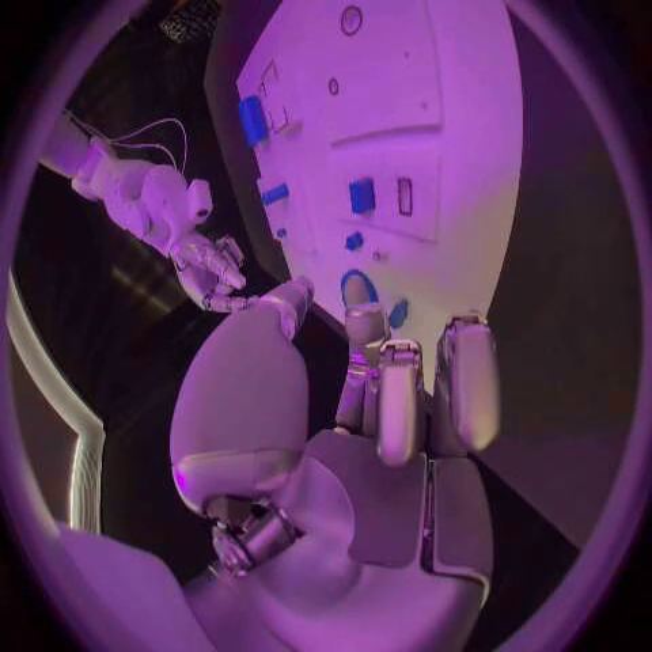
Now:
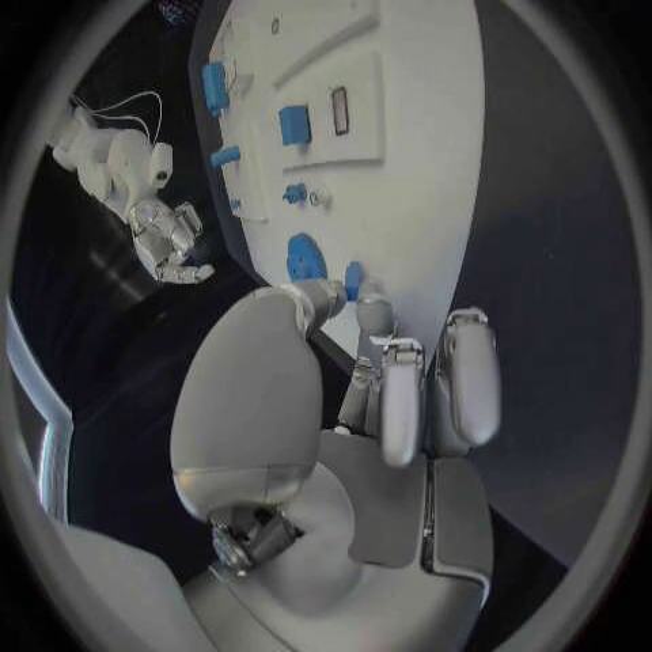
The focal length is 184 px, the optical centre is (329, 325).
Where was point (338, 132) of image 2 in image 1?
[402, 212]
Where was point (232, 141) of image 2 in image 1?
[277, 177]
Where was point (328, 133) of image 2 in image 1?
[392, 209]
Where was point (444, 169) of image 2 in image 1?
[482, 258]
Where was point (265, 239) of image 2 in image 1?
[313, 267]
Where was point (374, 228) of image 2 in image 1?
[425, 285]
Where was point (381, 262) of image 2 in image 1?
[429, 308]
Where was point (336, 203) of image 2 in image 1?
[395, 260]
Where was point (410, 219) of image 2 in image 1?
[454, 285]
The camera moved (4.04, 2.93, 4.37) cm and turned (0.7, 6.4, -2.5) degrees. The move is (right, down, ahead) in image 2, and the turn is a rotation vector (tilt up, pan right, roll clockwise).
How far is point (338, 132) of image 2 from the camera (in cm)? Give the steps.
Match in image 1: (402, 212)
Lens distortion: too large to triangulate
Estimated depth ≈ 9.1 cm
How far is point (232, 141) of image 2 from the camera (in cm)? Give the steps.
Match in image 1: (277, 177)
Lens distortion: too large to triangulate
Estimated depth ≈ 20.1 cm
